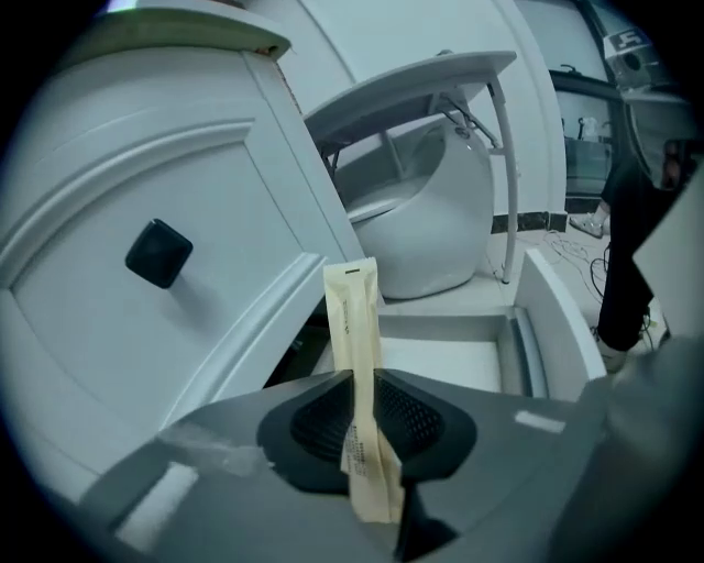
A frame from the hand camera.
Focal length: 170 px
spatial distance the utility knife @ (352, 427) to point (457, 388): not visible
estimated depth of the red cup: red cup not found
